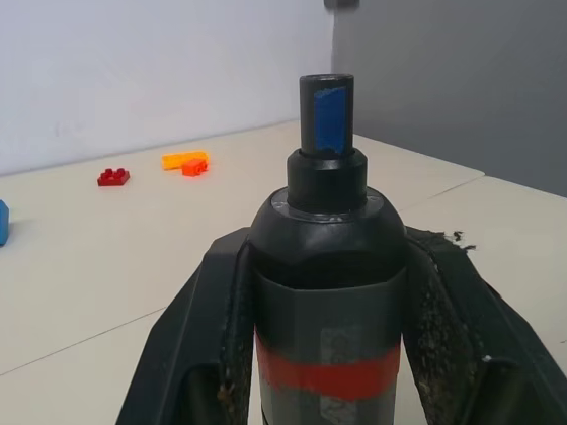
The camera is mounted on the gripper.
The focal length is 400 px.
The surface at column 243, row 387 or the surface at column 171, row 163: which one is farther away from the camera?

the surface at column 171, row 163

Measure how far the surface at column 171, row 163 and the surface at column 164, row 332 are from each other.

22.0 inches

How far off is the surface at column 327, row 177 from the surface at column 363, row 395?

1.8 inches

